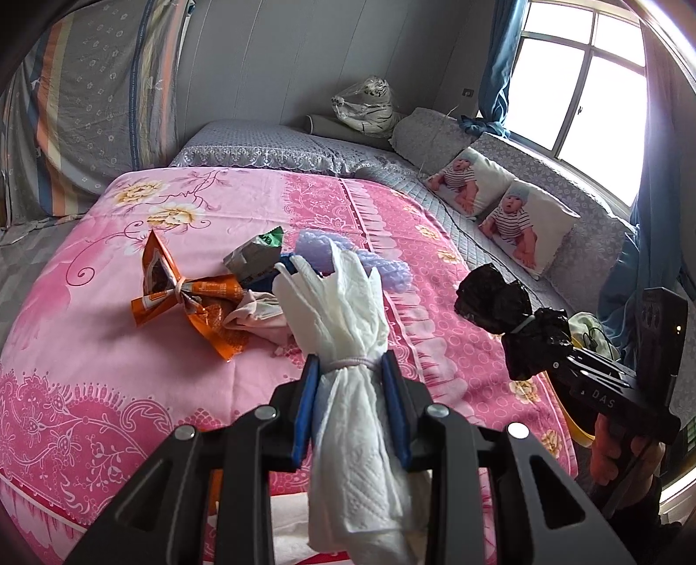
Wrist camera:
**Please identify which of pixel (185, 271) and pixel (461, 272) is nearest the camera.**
That would be pixel (185, 271).

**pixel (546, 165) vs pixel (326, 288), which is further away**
Pixel (546, 165) is further.

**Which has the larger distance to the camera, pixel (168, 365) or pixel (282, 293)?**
That would be pixel (168, 365).

